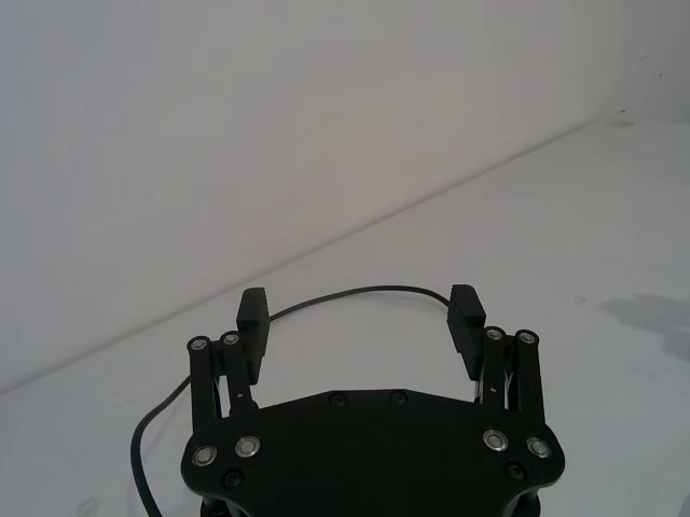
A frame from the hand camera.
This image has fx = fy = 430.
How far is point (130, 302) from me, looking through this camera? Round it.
roughly 43 centimeters
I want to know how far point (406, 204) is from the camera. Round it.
roughly 58 centimeters
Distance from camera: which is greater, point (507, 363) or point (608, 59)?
point (608, 59)
